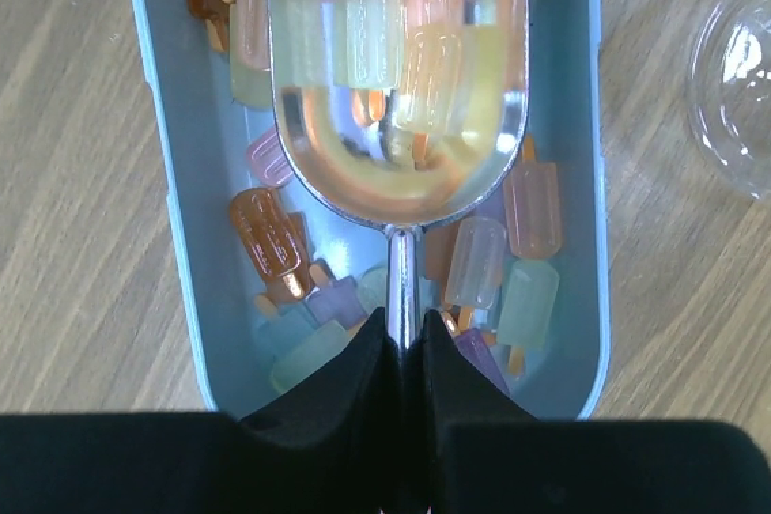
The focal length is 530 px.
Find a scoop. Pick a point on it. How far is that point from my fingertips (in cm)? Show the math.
Where the fingertips would meet: at (406, 321), depth ≈ 14.9 cm
Scoop: at (403, 172), depth ≈ 13.7 cm
Ahead = object depth − fingertip depth = 13.7 − 14.9 = -1.2 cm
Right of the fingertips ≈ 0.0 cm
Down from the fingertips ≈ -4.0 cm
Straight-line distance = √(ahead² + right² + down²) = √((-1.2)² + 0.0² + (-4.0)²) = 4.2 cm
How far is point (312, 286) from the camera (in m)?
0.17
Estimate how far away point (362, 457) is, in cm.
8.7
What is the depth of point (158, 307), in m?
0.17
